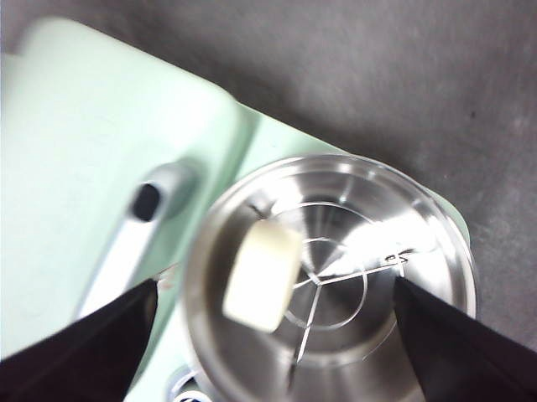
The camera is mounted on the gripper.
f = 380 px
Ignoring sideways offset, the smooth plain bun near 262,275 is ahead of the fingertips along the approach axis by 3.0 inches.
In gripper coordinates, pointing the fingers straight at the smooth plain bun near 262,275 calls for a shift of 0.3 inches to the left and 1.7 inches down.
